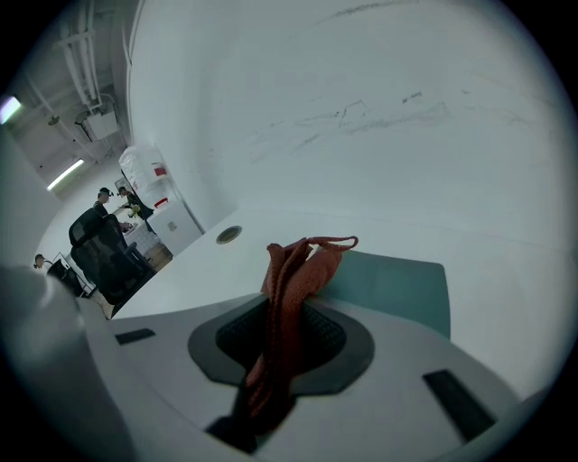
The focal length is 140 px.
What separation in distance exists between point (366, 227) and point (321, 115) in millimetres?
176

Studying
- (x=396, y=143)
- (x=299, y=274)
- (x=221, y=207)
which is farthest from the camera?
(x=221, y=207)

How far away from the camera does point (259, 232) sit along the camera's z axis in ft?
0.895

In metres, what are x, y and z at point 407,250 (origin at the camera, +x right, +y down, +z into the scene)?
(0.148, 0.029, 0.138)

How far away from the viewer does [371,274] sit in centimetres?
12.1

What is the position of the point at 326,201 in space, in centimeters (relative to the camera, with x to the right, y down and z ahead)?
(6.7, -4.6, 23.8)

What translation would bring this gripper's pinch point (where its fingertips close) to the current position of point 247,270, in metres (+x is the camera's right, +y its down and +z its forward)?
(-0.055, 0.012, 0.091)

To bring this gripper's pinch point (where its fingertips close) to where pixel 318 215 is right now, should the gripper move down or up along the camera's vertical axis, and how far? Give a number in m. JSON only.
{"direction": "up", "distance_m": 0.077}

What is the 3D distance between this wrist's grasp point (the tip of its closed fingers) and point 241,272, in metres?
0.113

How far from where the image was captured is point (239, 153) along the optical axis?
0.285 m

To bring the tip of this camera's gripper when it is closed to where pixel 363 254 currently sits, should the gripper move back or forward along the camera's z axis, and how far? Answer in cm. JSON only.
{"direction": "forward", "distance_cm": 3.7}

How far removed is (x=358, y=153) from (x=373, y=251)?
13.3 centimetres

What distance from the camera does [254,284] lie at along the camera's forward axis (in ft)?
0.566

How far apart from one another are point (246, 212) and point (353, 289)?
33.4 centimetres

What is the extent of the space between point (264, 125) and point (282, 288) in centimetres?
26.0

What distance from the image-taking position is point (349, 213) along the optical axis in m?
0.224

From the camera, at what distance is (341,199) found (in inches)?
8.62

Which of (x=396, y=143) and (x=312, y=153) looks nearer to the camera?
(x=396, y=143)

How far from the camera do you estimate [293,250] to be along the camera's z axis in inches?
4.24

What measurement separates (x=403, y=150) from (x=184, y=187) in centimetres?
93.8

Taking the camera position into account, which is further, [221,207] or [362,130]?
[221,207]

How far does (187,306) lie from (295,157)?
300 mm

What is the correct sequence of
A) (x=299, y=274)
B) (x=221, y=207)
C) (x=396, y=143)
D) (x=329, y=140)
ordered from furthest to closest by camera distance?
1. (x=221, y=207)
2. (x=329, y=140)
3. (x=396, y=143)
4. (x=299, y=274)

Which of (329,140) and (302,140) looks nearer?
(329,140)

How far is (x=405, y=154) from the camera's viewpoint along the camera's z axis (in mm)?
127

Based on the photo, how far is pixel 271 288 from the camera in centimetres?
9.3

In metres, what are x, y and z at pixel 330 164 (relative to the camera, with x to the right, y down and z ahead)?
(0.063, -0.097, 0.195)
